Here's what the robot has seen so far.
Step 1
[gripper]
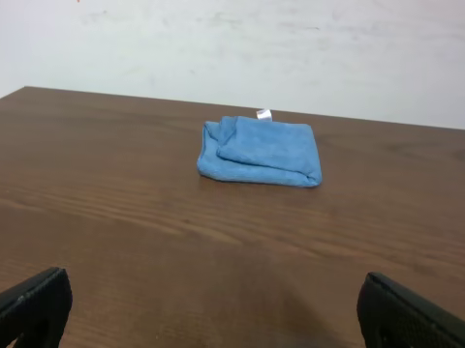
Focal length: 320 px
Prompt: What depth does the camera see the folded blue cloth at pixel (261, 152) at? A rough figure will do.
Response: 418 mm

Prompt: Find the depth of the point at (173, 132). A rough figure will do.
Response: 519 mm

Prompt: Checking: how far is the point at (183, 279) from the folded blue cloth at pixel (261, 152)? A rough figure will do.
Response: 202 mm

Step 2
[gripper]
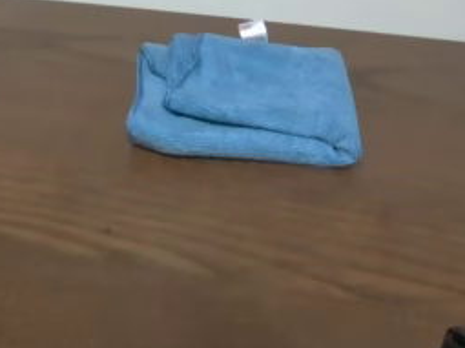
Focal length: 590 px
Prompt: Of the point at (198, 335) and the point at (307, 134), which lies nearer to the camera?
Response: the point at (198, 335)

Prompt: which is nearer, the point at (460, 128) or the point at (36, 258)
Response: the point at (36, 258)

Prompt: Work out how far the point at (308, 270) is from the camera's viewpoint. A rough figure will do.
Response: 334 mm

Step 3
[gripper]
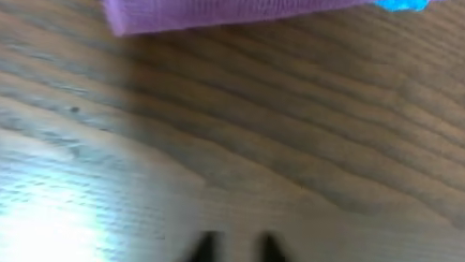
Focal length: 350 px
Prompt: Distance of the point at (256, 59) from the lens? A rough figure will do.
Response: 165 mm

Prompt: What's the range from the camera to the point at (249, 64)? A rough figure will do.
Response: 165 mm

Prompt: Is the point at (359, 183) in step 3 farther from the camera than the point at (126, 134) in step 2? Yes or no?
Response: no

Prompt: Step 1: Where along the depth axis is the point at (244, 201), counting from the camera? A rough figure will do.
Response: 379 mm

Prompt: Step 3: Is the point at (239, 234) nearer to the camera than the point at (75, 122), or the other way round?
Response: the point at (75, 122)

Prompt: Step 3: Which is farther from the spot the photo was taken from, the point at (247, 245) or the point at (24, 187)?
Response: the point at (247, 245)

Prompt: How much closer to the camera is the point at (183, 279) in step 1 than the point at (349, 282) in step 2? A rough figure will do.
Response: 49 mm

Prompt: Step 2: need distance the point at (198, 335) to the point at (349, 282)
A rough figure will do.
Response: 90 mm

